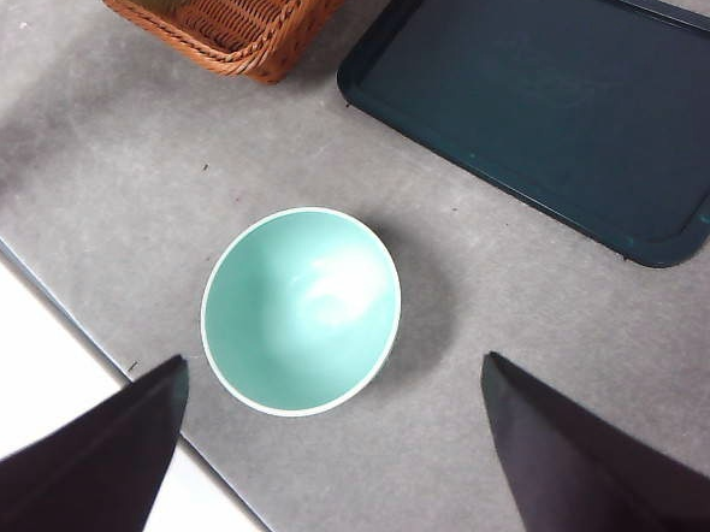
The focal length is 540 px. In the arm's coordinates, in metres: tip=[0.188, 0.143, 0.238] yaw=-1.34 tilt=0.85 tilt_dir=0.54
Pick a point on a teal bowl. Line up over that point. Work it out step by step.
Teal bowl: at (302, 308)
Where the gripper would land: (453, 442)
Error right in the image ~ -0.091 m
Error up in the image ~ 0.083 m
Image right, in the arm's axes = (cos(yaw), sin(yaw)) = (cos(-1.34), sin(-1.34)) = (0.229, -0.973)
Image up, in the arm's axes = (-sin(yaw), cos(yaw)) = (0.973, 0.229)
Move = error right * image right + error up * image up = -0.091 * (0.229, -0.973) + 0.083 * (0.973, 0.229) = (0.060, 0.108) m
New position = tip + move = (0.188, 0.143) + (0.060, 0.108) = (0.248, 0.251) m
Distance to move = sqrt(0.060**2 + 0.108**2) = 0.124 m
Lined up to begin with (within 0.02 m)? 0.124 >= 0.02, so no
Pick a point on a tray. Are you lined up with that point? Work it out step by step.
Tray: at (542, 88)
Where the gripper would land: (453, 442)
Error right in the image ~ 0.077 m
Error up in the image ~ 0.224 m
Image right, in the arm's axes = (cos(yaw), sin(yaw)) = (cos(-1.34), sin(-1.34)) = (0.229, -0.973)
Image up, in the arm's axes = (-sin(yaw), cos(yaw)) = (0.973, 0.229)
Move = error right * image right + error up * image up = 0.077 * (0.229, -0.973) + 0.224 * (0.973, 0.229) = (0.236, -0.024) m
New position = tip + move = (0.188, 0.143) + (0.236, -0.024) = (0.424, 0.119) m
Distance to move = sqrt(0.236**2 + (-0.024)**2) = 0.237 m
Lined up (within 0.02 m)? 0.237 >= 0.02, so no
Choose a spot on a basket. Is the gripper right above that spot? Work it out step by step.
Basket: at (242, 16)
Where the gripper would land: (453, 442)
Error right in the image ~ -0.147 m
Error up in the image ~ 0.338 m
Image right, in the arm's axes = (cos(yaw), sin(yaw)) = (cos(-1.34), sin(-1.34)) = (0.229, -0.973)
Image up, in the arm's axes = (-sin(yaw), cos(yaw)) = (0.973, 0.229)
Move = error right * image right + error up * image up = -0.147 * (0.229, -0.973) + 0.338 * (0.973, 0.229) = (0.295, 0.220) m
New position = tip + move = (0.188, 0.143) + (0.295, 0.220) = (0.483, 0.363) m
Distance to move = sqrt(0.295**2 + 0.220**2) = 0.368 m
Lined up (within 0.02 m)? 0.368 >= 0.02, so no
